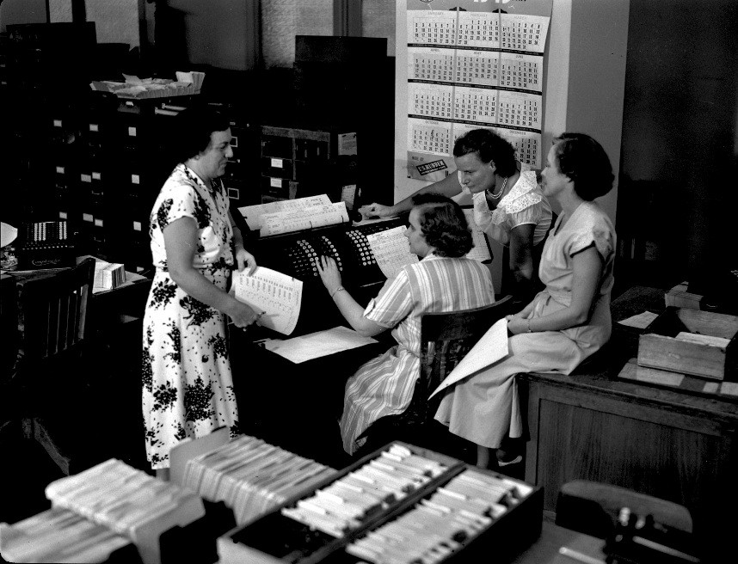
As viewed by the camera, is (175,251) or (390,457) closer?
(390,457)

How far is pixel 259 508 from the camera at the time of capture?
5.69 feet

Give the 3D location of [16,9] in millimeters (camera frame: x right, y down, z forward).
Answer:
(-3089, -2395, 7441)

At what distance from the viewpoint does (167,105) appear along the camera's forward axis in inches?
236

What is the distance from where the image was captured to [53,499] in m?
1.69

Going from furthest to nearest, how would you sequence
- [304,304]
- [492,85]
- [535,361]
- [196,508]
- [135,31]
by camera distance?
[135,31]
[492,85]
[304,304]
[535,361]
[196,508]

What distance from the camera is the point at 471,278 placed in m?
3.11

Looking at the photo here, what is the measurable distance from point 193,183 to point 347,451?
3.85 feet

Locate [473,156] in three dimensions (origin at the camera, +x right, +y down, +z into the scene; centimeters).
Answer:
(49, -59, 397)

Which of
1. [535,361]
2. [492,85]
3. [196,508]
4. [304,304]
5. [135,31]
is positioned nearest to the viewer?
[196,508]

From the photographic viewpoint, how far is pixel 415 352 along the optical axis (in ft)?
10.4

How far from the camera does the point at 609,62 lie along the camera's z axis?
4699 millimetres

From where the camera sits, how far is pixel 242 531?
1.63m

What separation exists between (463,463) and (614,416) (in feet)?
3.53

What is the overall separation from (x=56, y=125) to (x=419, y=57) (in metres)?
3.10

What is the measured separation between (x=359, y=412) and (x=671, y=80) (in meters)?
2.80

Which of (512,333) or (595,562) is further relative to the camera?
(512,333)

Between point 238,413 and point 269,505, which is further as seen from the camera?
point 238,413

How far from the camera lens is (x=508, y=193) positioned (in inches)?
157

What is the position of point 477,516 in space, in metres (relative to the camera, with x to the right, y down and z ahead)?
(0.22, 0.47, 1.70)

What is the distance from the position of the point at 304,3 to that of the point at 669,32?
2.69m

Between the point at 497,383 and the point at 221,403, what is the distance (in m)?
1.06

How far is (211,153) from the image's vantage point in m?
3.08
